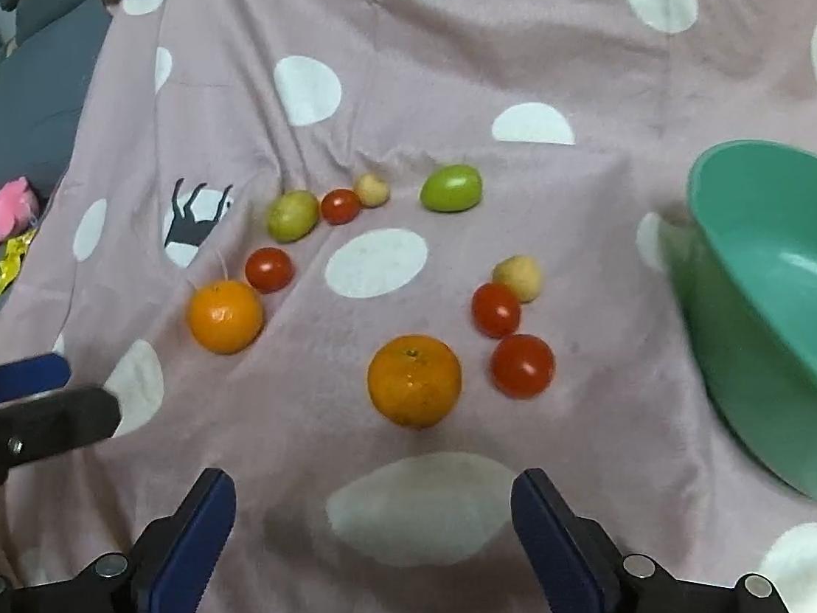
Tell me: the small yellow fruit at (520, 272) or the bright green oval fruit at (450, 189), which is nearer the camera?
The small yellow fruit
To pick up the orange at (414, 375), how wide is it across?
4.0 cm
How far away does the orange at (414, 375) sit from the point where this was shot?
18.4 cm
